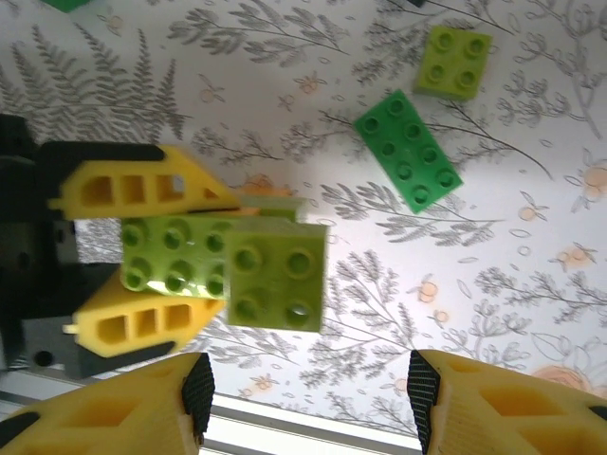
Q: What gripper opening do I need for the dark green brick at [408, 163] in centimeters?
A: 3.1
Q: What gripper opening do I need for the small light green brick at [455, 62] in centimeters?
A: 3.2
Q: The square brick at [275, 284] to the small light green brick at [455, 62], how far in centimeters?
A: 15.7
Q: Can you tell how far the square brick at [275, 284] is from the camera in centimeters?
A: 11.5
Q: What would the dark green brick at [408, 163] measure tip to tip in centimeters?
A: 6.3
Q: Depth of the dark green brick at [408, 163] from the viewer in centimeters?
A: 20.5
